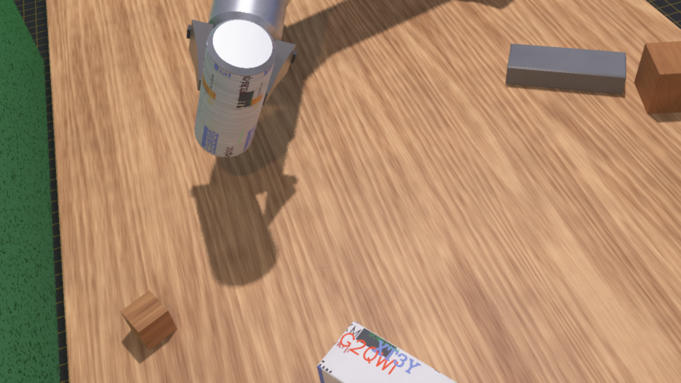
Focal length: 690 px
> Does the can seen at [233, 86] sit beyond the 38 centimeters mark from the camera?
yes
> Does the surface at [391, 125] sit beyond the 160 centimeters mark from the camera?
no
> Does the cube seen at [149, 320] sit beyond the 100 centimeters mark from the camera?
no
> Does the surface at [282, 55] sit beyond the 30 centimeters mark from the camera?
yes
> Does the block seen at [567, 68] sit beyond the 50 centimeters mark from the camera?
yes
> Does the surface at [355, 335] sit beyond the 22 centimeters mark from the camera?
yes
